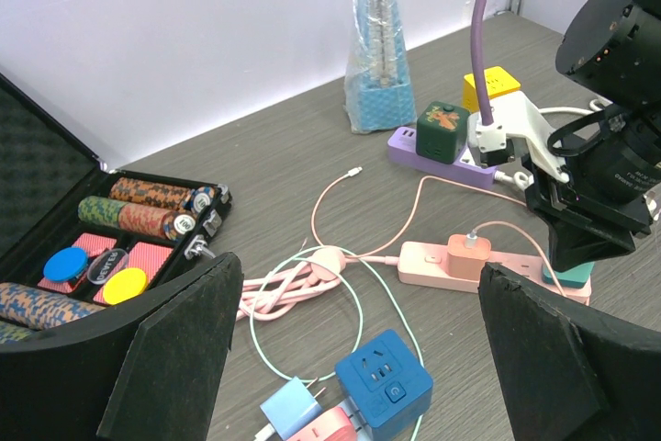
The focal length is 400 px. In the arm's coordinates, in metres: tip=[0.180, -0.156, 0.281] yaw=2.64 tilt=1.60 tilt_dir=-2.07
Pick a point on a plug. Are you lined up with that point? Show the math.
Plug: pixel (386, 383)
Where the gripper would land if lowered vertically: (388, 417)
Gap right in the image ≈ 0.000 m
Gap up in the image ≈ 0.025 m
Image right, in the arm's axes = (cos(yaw), sin(yaw)) = (cos(2.64), sin(2.64)) = (-0.877, 0.481)
Image up, in the arm's axes = (-sin(yaw), cos(yaw)) = (-0.481, -0.877)
Move = gap right · image right + gap up · image up = 0.000 · (-0.877, 0.481) + 0.025 · (-0.481, -0.877) = (-0.012, -0.022) m
New position = tip + move = (0.180, -0.156) + (-0.012, -0.022) = (0.168, -0.178) m
Distance to move = √((-0.012)² + (-0.022)²) = 0.025 m
Lined up (within 0.02 m)? 0.025 ≥ 0.02, so no
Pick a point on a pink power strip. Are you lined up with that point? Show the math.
Pink power strip: pixel (421, 256)
Where the gripper would land if lowered vertically: (388, 417)
Gap right in the image ≈ 0.041 m
Gap up in the image ≈ 0.185 m
Image right, in the arm's axes = (cos(yaw), sin(yaw)) = (cos(2.64), sin(2.64)) = (-0.877, 0.481)
Image up, in the arm's axes = (-sin(yaw), cos(yaw)) = (-0.481, -0.877)
Move = gap right · image right + gap up · image up = 0.041 · (-0.877, 0.481) + 0.185 · (-0.481, -0.877) = (-0.125, -0.143) m
New position = tip + move = (0.180, -0.156) + (-0.125, -0.143) = (0.055, -0.299) m
Distance to move = √((-0.125)² + (-0.143)²) = 0.190 m
Lined up (within 0.02 m)? 0.190 ≥ 0.02, so no
